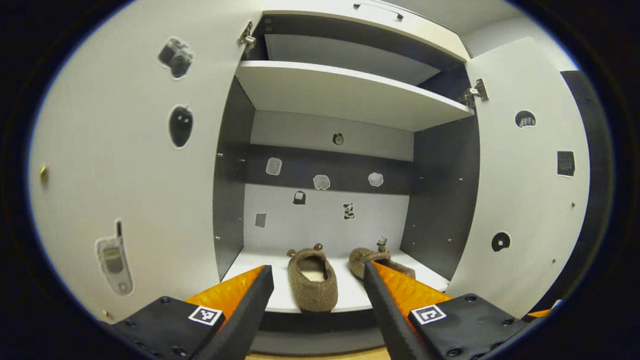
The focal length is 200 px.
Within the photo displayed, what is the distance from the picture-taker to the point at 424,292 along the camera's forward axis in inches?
3.42

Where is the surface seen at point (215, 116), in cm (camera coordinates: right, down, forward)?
(-13.0, -9.0, 20.5)

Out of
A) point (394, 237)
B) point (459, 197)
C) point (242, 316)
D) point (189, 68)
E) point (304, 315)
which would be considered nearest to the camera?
point (242, 316)

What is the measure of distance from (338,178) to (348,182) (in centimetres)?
3.3

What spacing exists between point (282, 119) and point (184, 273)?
1.527 feet

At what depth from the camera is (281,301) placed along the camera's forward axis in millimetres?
279

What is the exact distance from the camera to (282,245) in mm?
542

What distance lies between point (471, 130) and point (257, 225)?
0.617 meters

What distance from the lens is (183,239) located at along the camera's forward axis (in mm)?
155

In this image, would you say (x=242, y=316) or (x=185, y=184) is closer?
(x=242, y=316)

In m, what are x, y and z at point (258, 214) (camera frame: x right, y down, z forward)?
(-0.173, 0.111, 0.522)

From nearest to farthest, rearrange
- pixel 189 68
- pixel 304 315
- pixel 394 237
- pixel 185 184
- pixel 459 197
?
1. pixel 189 68
2. pixel 185 184
3. pixel 304 315
4. pixel 459 197
5. pixel 394 237

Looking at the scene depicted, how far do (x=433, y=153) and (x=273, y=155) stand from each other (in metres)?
0.443

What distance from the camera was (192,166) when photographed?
174 mm

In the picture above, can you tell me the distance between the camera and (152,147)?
102 mm

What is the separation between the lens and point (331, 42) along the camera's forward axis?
35.9cm

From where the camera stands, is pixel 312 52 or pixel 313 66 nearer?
pixel 313 66

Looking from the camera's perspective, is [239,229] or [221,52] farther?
[239,229]

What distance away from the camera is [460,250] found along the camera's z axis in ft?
1.074

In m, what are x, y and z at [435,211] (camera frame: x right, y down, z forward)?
(0.308, 0.097, 0.452)

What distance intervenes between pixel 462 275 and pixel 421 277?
114mm

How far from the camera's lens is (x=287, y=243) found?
54.3cm

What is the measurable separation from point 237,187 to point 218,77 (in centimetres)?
29.9
